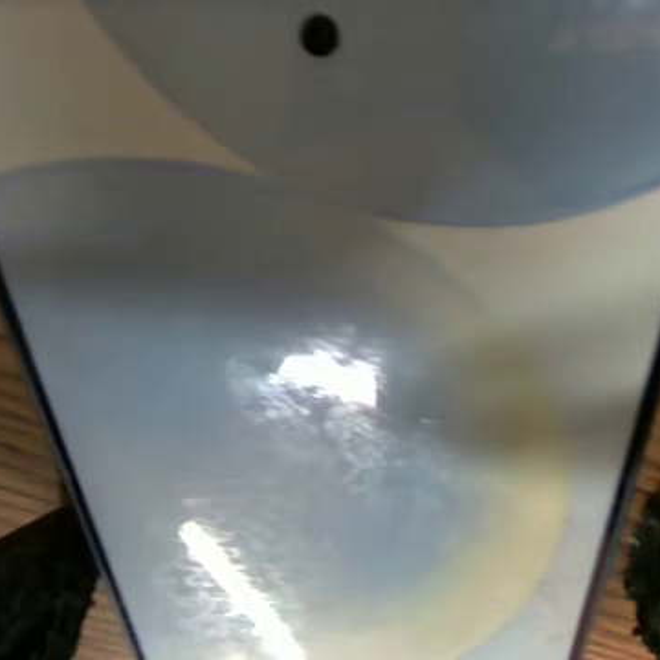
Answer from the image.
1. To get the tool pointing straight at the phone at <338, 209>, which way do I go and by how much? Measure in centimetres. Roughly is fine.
0 cm left, then 5 cm up.
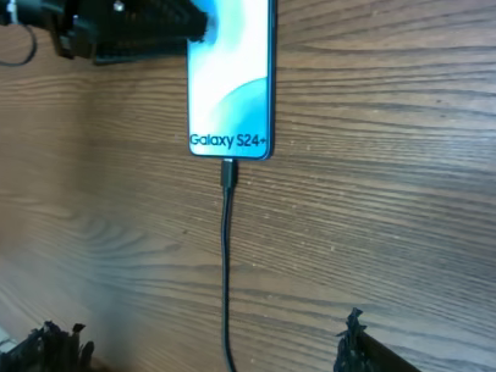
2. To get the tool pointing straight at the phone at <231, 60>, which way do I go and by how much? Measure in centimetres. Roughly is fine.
1 cm right, then 5 cm up.
